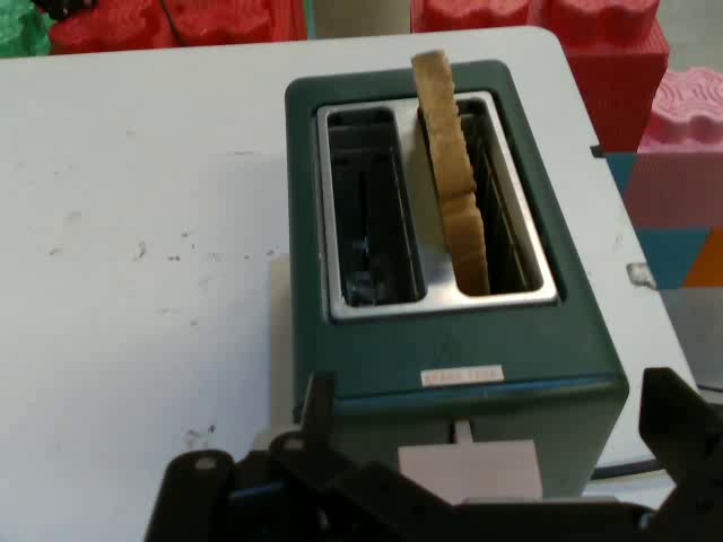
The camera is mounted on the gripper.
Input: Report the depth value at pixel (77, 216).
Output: 53.9 centimeters
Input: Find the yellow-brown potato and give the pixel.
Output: This image doesn't seem to have a yellow-brown potato in it.
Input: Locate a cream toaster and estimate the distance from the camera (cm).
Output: I can't tell, because I don't see any cream toaster.
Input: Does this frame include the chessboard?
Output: no
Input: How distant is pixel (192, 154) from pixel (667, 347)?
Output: 39.4 centimeters
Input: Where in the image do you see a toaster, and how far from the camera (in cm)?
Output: (588, 349), 25.6 centimeters
